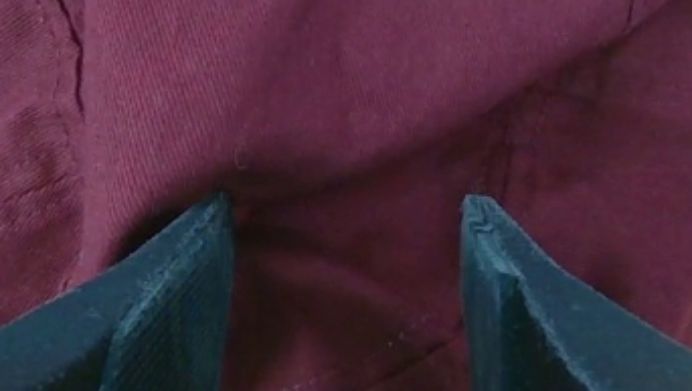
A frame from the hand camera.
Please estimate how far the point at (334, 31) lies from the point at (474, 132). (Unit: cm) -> 3.5 cm.
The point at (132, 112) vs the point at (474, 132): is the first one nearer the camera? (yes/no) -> Yes.
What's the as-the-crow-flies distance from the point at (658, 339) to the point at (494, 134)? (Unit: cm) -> 8.2 cm.
